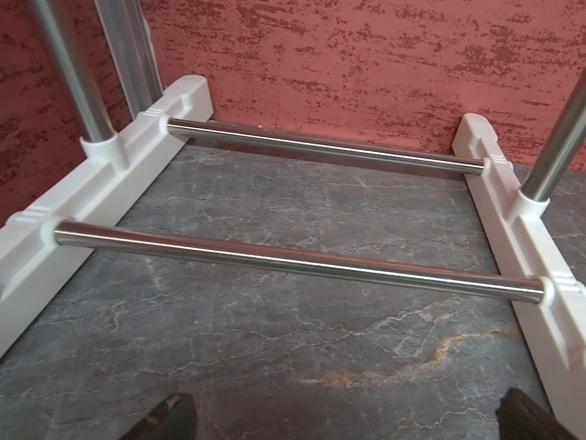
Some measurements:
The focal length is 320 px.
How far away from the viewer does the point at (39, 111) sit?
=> 13 inches
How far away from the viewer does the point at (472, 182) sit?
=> 13 inches
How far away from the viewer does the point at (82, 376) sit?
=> 8 inches
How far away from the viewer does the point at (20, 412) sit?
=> 8 inches
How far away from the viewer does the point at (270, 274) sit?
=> 10 inches
